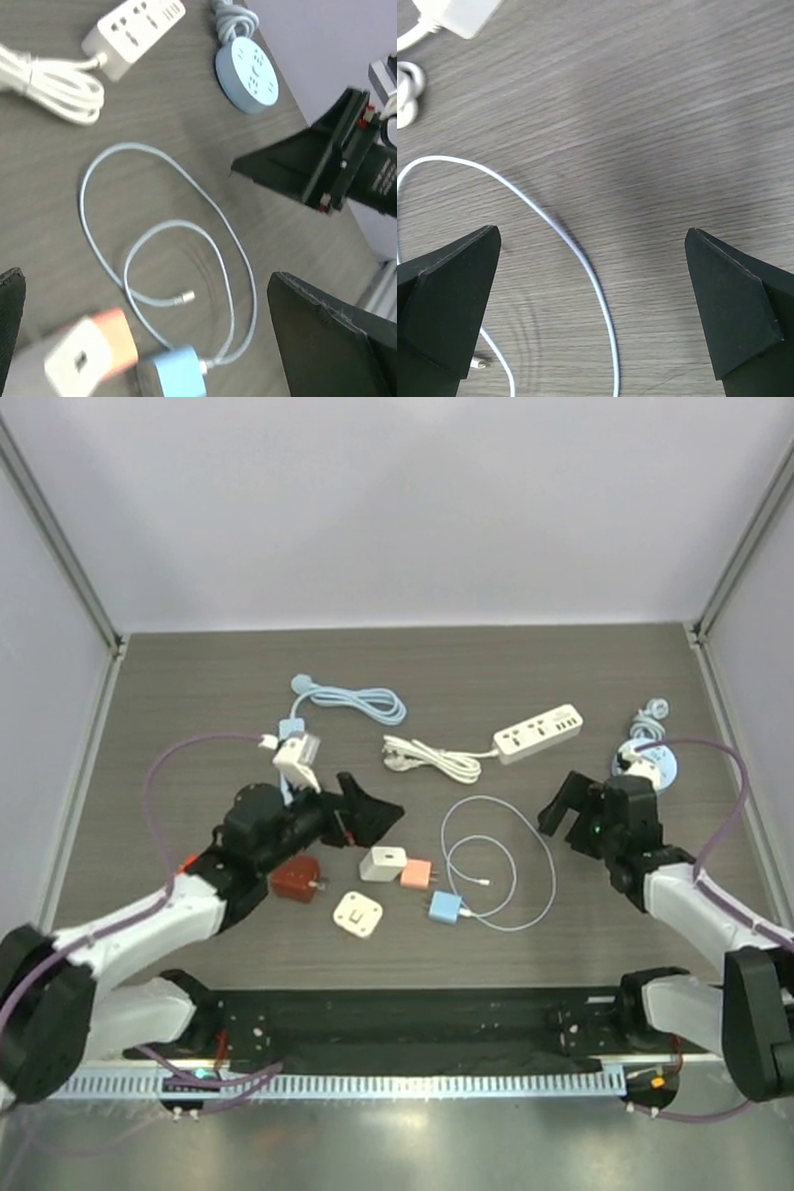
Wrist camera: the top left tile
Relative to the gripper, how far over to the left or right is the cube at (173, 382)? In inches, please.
Approximately 0.5 in to the right.
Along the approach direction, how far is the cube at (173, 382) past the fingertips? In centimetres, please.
2.4 cm along the approach axis.
